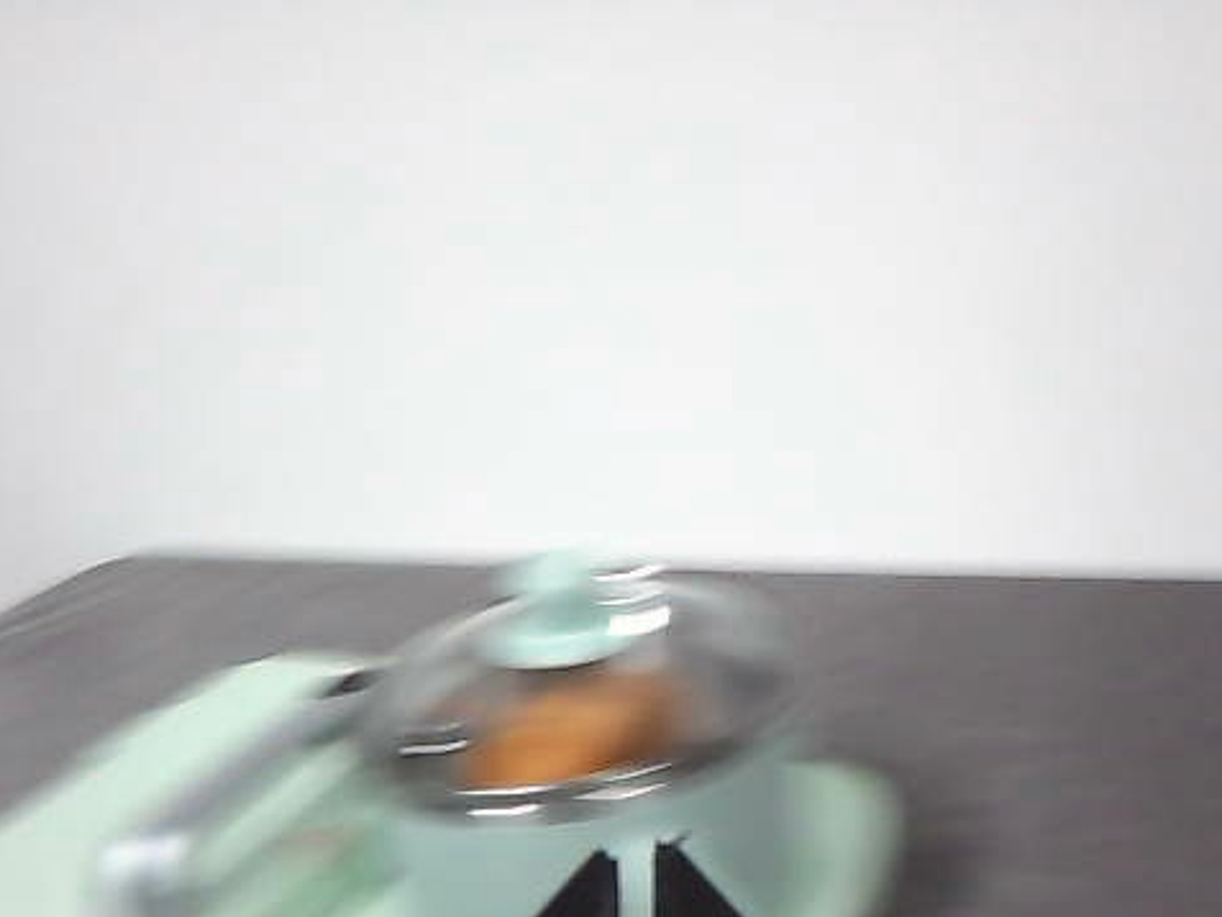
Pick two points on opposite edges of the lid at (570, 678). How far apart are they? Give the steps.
Actual size: about 15.0 cm
Edge pixels: (363, 738), (774, 620)
Size in the image = sqrt((774 - 363)^2 + (738 - 620)^2) = 428 px
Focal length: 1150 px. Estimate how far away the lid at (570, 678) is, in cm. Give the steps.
Depth = focal length * actual size / size in the image = 1150 * 15.0 / 428 = 40.3 cm
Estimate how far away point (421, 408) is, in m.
0.909
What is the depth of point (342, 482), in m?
0.974
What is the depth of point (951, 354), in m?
0.721
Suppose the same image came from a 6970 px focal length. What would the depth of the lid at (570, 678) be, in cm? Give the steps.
Depth = focal length * actual size / size in the image = 6970 * 15.0 / 428 = 244.3 cm
